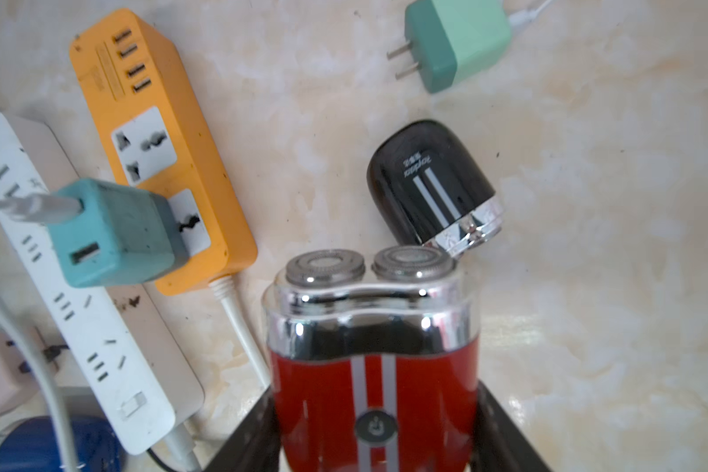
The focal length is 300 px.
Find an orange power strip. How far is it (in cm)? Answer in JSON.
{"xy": [128, 65], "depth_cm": 17.4}
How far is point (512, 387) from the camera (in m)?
0.175
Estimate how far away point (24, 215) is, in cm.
10.8
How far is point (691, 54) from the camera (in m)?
0.166
